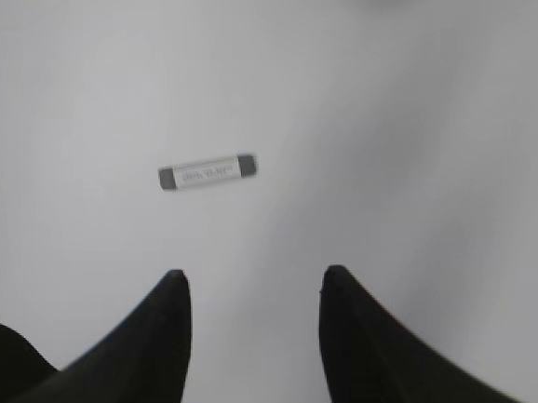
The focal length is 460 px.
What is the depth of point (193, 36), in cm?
29.3
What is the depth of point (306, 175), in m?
0.319
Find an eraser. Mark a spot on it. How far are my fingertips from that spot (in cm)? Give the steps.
Where the fingertips would meet: at (259, 301), depth ~ 12.1 cm
Eraser: at (208, 173), depth ~ 30.4 cm
Forward = object depth - fingertip depth = 30.4 - 12.1 = 18.3 cm
Right of the fingertips ~ -3.6 cm
Down from the fingertips ~ -4.7 cm
Distance = sqrt(forward**2 + right**2 + down**2) = sqrt(18.3**2 + (-3.6)**2 + (-4.7)**2) = 19.2 cm
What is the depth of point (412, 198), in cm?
32.8
